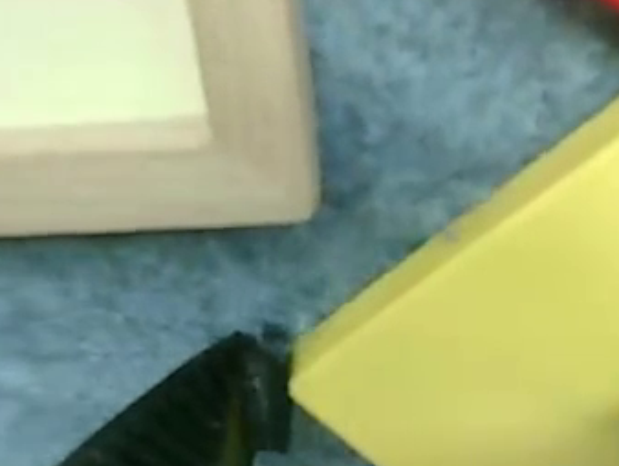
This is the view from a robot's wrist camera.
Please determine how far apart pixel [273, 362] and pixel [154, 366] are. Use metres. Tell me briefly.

About 0.019 m apart.

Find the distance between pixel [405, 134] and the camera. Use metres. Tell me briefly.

Roughly 0.097 m.

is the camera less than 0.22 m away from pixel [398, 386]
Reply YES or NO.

YES.

